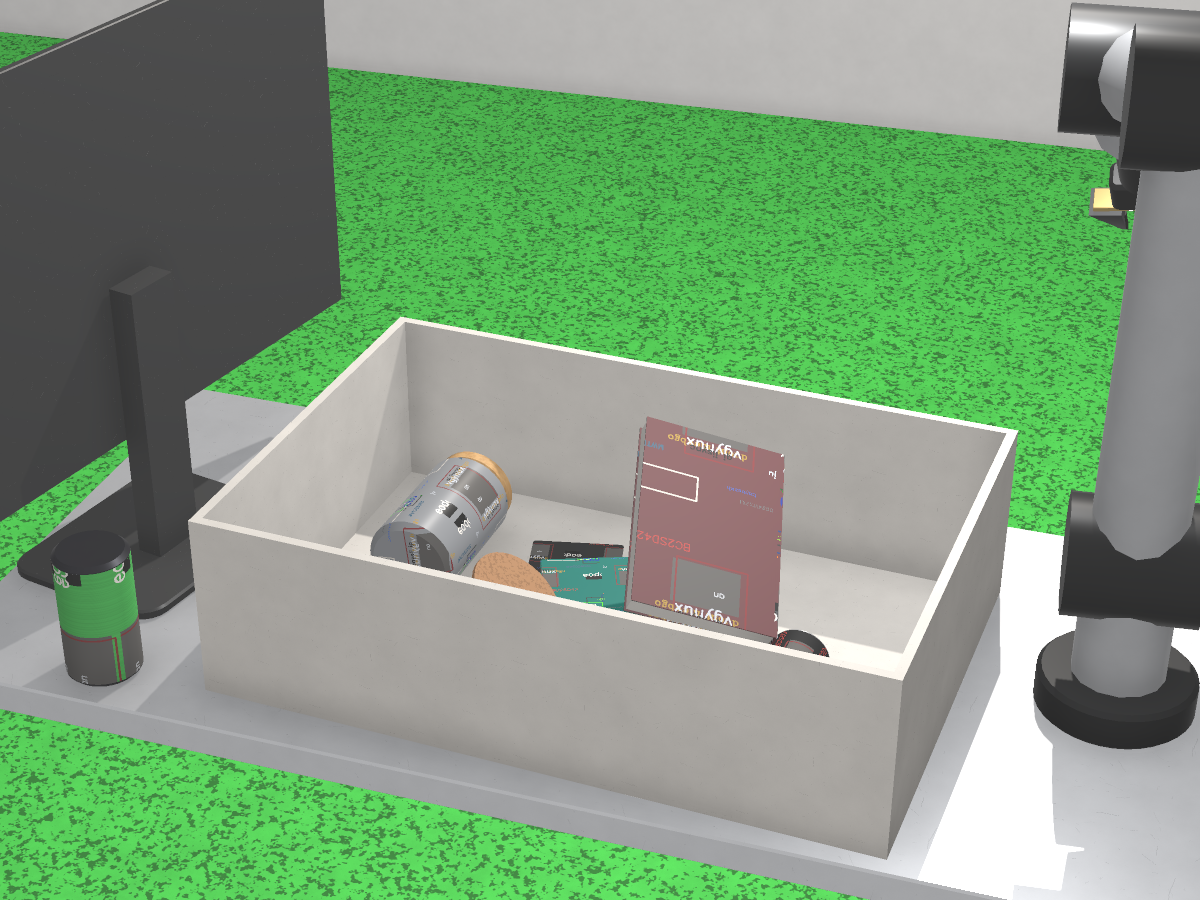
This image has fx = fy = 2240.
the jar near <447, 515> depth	2.01 m
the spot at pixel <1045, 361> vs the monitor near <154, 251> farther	the spot at pixel <1045, 361>
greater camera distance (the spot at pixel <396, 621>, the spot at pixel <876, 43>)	the spot at pixel <876, 43>
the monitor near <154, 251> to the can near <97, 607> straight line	0.33 m
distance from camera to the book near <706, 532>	1.91 m
